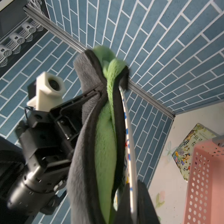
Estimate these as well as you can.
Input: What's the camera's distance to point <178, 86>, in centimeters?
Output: 56.1 centimeters
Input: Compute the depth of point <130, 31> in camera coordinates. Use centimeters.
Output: 48.3 centimeters
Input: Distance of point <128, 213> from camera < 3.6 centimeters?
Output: No
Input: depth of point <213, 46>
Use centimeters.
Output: 35.0 centimeters
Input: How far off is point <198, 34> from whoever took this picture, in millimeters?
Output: 351 millimeters
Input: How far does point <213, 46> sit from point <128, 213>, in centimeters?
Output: 48.3 centimeters
